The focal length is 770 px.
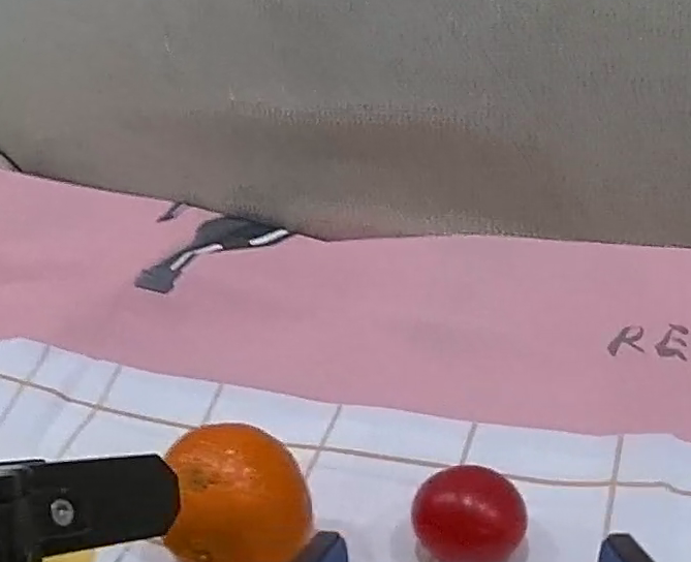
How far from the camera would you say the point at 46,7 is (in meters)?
0.429

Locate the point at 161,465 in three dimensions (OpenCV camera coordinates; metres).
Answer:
(-0.039, 0.037, 0.154)

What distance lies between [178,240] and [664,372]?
0.236 metres

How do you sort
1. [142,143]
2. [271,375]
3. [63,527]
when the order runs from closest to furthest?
[63,527], [271,375], [142,143]

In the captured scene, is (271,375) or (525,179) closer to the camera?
(271,375)

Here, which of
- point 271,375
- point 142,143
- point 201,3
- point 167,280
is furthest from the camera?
point 142,143

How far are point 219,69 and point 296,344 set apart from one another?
16.8 centimetres

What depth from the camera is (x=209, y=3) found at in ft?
1.245

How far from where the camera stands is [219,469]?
0.201 meters

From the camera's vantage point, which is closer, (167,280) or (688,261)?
(688,261)

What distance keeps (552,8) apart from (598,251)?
0.353 ft

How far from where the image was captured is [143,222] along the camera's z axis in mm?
409

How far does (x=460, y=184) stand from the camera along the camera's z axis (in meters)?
0.352

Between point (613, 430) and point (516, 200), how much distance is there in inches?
5.35

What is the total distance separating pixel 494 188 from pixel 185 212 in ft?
0.555

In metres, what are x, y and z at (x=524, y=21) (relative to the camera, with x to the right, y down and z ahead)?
(0.074, -0.114, 0.316)

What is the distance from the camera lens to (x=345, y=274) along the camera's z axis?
329 millimetres

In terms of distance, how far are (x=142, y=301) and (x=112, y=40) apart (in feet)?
0.573

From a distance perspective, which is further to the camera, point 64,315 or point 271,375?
point 64,315

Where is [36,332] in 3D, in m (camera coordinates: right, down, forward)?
(-0.141, 0.020, 0.331)

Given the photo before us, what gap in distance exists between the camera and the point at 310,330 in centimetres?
30.5

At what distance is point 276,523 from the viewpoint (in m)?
0.199

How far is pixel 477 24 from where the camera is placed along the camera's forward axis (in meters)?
0.326
